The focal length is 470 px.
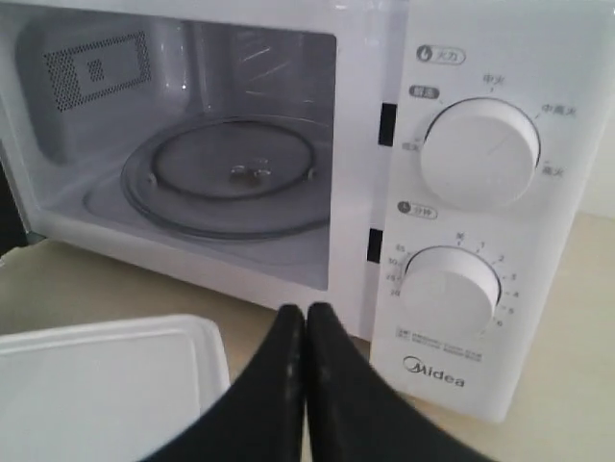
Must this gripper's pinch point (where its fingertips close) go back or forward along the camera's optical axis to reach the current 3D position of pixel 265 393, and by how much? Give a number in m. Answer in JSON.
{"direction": "back", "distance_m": 0.043}

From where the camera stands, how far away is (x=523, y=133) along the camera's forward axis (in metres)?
0.180

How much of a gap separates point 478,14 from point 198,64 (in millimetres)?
483

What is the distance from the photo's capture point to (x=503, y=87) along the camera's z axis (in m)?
0.188

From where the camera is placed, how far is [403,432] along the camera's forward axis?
0.065 metres

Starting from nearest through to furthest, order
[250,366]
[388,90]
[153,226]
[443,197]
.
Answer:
1. [250,366]
2. [443,197]
3. [388,90]
4. [153,226]

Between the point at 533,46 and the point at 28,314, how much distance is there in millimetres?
398

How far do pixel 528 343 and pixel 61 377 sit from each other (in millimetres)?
250

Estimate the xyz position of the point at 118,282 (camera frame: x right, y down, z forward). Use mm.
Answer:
(-164, 63, 419)

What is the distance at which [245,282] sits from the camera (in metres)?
0.362

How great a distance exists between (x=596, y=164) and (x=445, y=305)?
0.368m

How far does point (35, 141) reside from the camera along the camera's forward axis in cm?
40.7

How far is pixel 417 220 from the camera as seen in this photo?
0.761ft

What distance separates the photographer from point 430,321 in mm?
242

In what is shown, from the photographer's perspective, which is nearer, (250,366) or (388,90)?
(250,366)

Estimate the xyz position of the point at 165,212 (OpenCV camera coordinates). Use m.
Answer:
(-0.125, 0.001, 0.425)

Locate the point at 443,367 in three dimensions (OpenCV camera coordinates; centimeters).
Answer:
(7.8, 8.9, 27.1)

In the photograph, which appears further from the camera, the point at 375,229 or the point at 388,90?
the point at 375,229

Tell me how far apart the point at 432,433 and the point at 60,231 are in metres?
0.424

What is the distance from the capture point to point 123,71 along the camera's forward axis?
0.512 m

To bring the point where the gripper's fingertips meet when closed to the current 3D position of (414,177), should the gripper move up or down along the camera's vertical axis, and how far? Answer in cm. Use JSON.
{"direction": "up", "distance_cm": 4.8}

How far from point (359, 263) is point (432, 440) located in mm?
237

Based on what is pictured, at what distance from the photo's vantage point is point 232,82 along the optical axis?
2.070ft

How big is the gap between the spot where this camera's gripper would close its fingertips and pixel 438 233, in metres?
0.130

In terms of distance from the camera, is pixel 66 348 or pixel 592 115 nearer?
pixel 592 115

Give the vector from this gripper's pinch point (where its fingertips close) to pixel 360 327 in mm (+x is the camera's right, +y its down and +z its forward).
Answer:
(39, 49, 210)

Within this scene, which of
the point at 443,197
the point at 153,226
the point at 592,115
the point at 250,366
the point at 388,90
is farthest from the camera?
the point at 153,226
